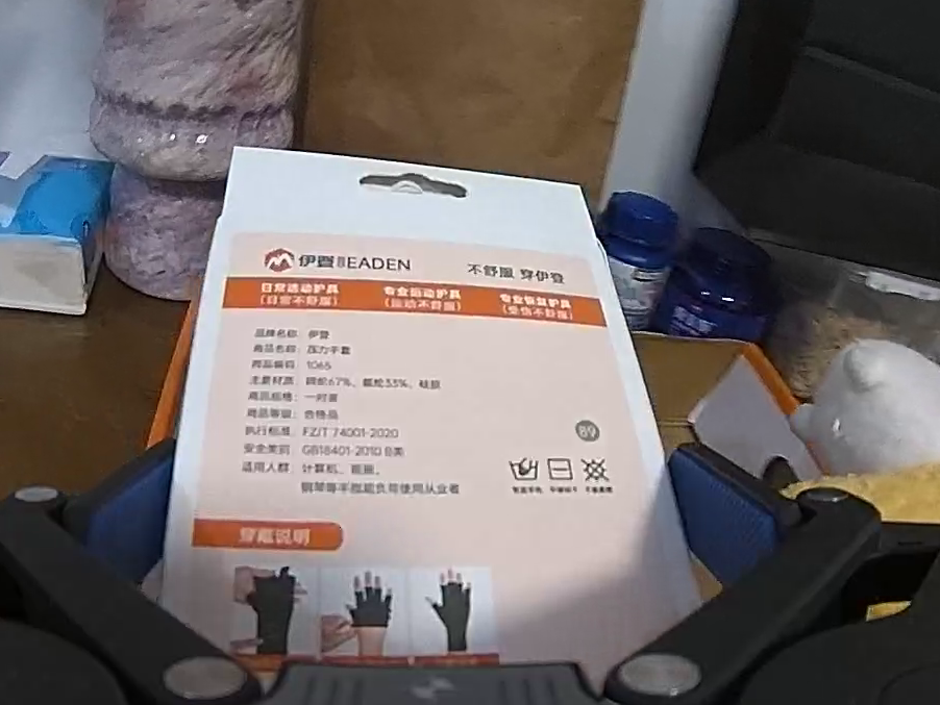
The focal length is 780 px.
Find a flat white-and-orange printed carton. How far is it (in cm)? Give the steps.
Pixel: (410, 399)
Edge pixels: (183, 399), (660, 446)
Apparent span = √((660 − 183)² + (446 − 399)²) = 479 px
Physical span ≈ 9.0 cm
Distance from the camera = focal length × physical span ÷ apparent span = 780 × 9.0 ÷ 479 = 14.7 cm
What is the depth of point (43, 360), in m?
0.412
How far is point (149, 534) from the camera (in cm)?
11.6
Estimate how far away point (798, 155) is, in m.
0.445
